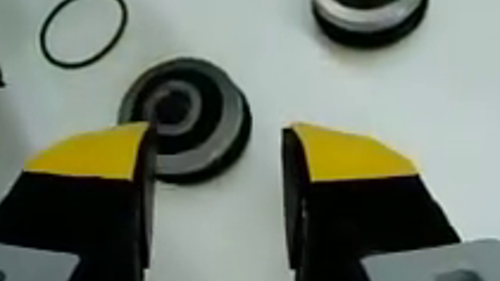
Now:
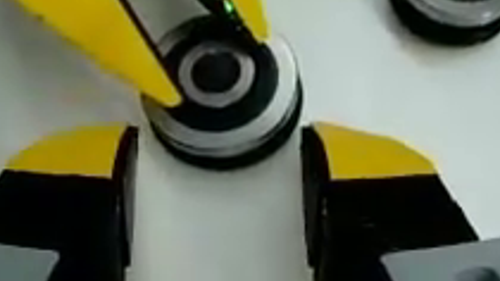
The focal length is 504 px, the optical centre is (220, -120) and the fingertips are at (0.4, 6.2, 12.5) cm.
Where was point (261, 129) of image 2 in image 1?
[215, 146]
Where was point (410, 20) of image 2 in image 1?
[332, 32]
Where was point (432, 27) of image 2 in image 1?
[351, 36]
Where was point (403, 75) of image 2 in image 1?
[333, 80]
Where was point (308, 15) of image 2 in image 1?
[243, 44]
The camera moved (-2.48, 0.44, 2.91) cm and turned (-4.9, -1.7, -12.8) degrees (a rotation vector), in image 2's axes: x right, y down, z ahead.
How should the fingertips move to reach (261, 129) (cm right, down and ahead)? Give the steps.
In image 1: (215, 146)
Lens distortion: too large to triangulate
Depth ≈ 10.9 cm
Right of the camera ≈ 1.0 cm
Down from the camera ≈ 5.9 cm
Offset = (right, down, depth) − fingertips = (1.0, 5.9, 10.9) − (0.4, 6.2, 12.5) = (0.6, -0.3, -1.6) cm
If I closed now, would that point be between the fingertips? yes
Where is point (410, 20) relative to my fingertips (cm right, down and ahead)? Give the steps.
In image 1: (332, 32)
Lens distortion: too large to triangulate
Depth ≈ 13.7 cm
Right of the camera ≈ 5.6 cm
Down from the camera ≈ 4.1 cm
Offset = (right, down, depth) − fingertips = (5.6, 4.1, 13.7) − (0.4, 6.2, 12.5) = (5.2, -2.1, 1.2) cm
If I closed now, would that point be between the fingertips? no
